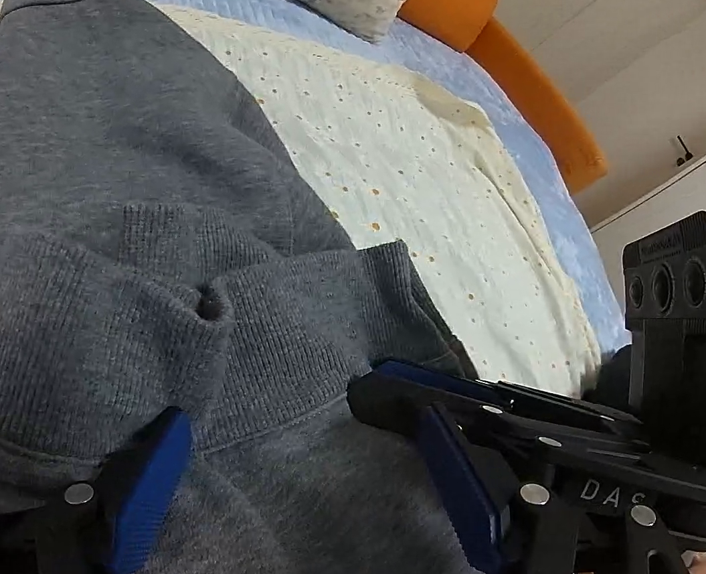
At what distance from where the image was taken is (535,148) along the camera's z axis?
2.443 ft

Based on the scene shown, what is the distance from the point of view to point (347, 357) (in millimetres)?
148

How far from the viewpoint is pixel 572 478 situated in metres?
0.084

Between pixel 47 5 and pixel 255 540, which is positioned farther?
pixel 47 5

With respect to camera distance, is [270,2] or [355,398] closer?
[355,398]

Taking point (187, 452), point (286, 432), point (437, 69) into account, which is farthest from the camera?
point (437, 69)

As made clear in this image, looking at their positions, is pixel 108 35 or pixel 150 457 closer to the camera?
pixel 150 457

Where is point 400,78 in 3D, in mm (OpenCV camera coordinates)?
(69, -272, 491)

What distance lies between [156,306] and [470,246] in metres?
0.316

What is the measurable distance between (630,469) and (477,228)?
337 mm

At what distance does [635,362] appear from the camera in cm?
15.8

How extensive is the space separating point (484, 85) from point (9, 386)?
94.9 centimetres

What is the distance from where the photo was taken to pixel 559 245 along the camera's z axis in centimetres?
54.4

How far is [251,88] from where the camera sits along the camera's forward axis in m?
0.297

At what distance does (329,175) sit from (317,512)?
22.5 centimetres

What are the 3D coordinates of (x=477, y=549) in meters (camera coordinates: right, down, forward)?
(0.027, 0.052, 0.068)

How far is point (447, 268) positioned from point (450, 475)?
9.60 inches

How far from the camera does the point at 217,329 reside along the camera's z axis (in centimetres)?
11.1

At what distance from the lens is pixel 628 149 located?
1.807 m

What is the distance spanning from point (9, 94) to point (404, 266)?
197 millimetres

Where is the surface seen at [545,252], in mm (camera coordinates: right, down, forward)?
(242, -45, 477)

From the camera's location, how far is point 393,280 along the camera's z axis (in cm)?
18.7

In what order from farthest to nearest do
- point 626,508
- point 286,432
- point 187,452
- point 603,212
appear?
point 603,212
point 286,432
point 187,452
point 626,508
